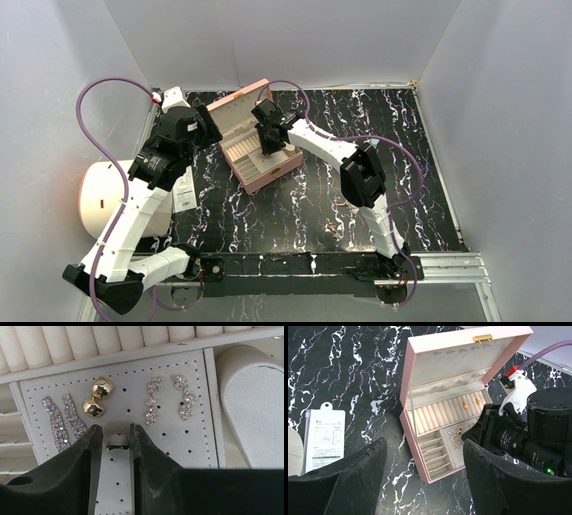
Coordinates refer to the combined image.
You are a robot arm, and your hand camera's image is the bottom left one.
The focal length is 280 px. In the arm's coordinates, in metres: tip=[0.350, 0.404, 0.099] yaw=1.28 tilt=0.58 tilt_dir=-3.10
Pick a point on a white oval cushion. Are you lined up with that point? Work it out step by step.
White oval cushion: pixel (266, 409)
Spot straight below the gripper: (115, 427)
Error right in the image: about 0.073 m
Error up in the image: about 0.019 m
Image right, in the arm's axes = (cos(yaw), sin(yaw)) = (cos(1.28), sin(1.28)) = (0.287, 0.958)
Image up, in the arm's axes = (-sin(yaw), cos(yaw)) = (-0.958, 0.287)
Move = error right * image right + error up * image up = 0.073 * (0.287, 0.958) + 0.019 * (-0.958, 0.287) = (0.003, 0.075) m
Target = tip + move = (0.350, 0.404) + (0.003, 0.075) = (0.353, 0.479) m
Distance to move = sqrt(0.003^2 + 0.075^2) = 0.075 m
Lined up (within 0.02 m)? 0.075 >= 0.02, so no
